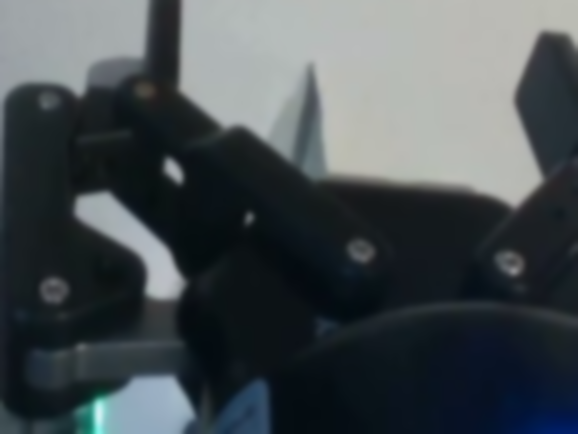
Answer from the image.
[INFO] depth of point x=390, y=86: 23.7in
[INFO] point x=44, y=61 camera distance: 22.1in
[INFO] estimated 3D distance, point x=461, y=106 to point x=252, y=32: 5.5in
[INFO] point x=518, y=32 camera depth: 23.2in
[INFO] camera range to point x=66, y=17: 21.4in
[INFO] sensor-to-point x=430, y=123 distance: 24.6in
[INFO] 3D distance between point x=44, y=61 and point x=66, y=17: 1.2in
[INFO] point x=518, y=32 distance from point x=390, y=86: 3.0in
